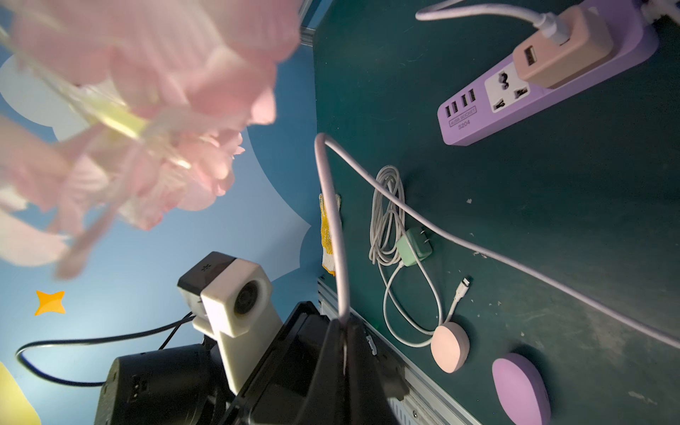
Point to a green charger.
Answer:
[414, 244]

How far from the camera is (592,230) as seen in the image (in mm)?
199

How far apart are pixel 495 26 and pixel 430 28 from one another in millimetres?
98

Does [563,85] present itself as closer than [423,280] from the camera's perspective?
Yes

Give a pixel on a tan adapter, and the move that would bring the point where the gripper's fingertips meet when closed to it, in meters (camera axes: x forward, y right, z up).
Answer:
(567,47), offset (0.064, 0.146, 0.144)

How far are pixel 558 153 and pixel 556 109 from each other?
3.7 centimetres

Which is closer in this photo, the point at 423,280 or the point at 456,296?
the point at 456,296

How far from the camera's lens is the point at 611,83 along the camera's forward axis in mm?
184

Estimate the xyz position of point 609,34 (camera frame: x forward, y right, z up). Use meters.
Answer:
(0.165, 0.187, 0.106)

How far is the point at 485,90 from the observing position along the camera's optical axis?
24.1cm

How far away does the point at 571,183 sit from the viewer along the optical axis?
0.686 feet

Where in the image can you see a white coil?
(390, 207)

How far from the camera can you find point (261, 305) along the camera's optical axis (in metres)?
0.151

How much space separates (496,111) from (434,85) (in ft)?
0.402

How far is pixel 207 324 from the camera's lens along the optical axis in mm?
152

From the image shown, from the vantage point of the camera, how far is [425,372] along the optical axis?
0.373 meters

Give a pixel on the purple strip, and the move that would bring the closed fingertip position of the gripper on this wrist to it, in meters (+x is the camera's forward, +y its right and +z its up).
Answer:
(478, 124), offset (0.156, 0.139, 0.123)

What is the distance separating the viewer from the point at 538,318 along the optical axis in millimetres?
236

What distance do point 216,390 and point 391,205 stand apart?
0.323 metres

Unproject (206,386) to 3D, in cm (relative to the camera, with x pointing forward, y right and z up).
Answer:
(18.5, -10.4, -13.6)

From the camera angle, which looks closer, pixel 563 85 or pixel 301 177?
pixel 563 85
